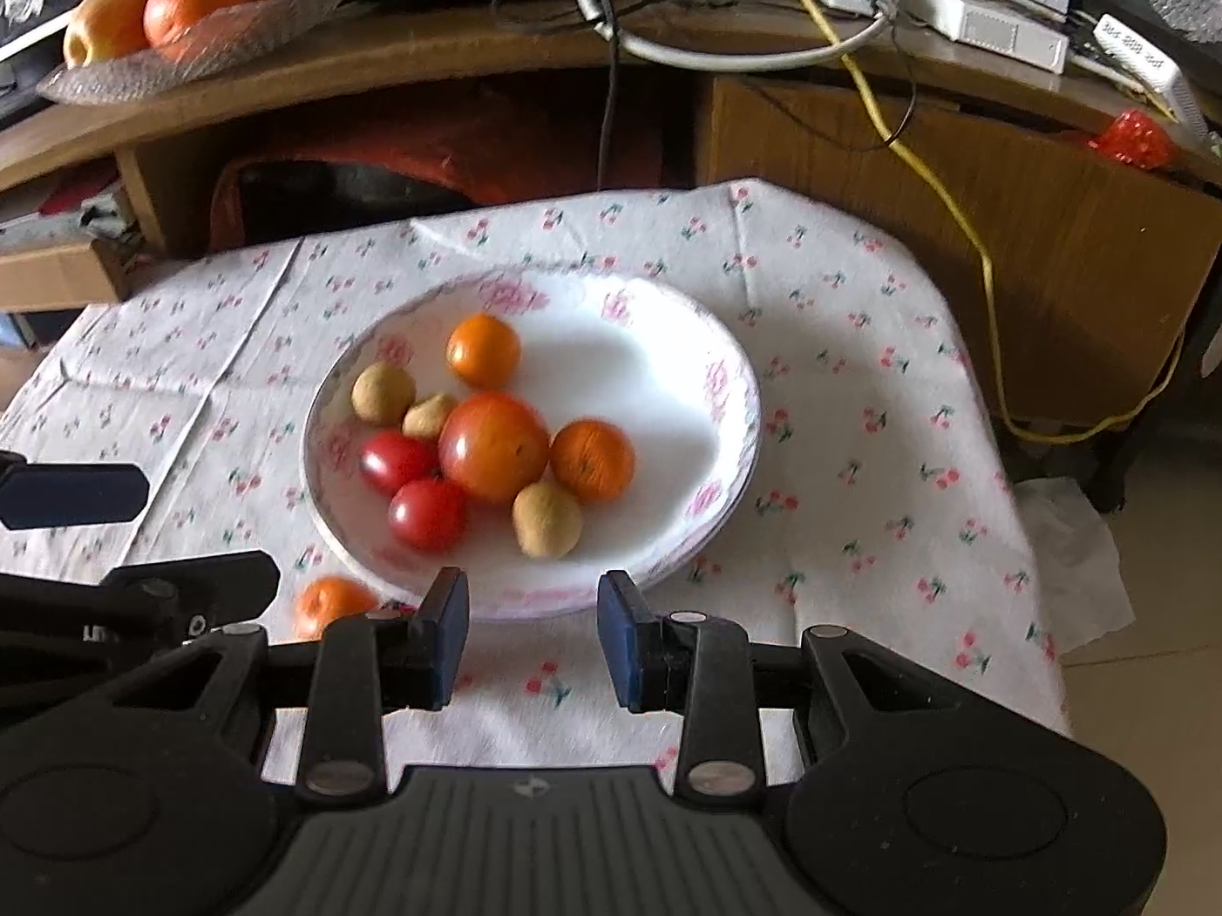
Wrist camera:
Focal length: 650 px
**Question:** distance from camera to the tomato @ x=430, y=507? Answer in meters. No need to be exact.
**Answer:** Approximately 0.23 m

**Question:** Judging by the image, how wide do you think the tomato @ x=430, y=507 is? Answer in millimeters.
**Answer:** Approximately 28 mm

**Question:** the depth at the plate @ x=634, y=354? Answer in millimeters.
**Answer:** Approximately 292 mm

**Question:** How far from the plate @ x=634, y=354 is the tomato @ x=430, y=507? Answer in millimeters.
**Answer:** Approximately 122 mm

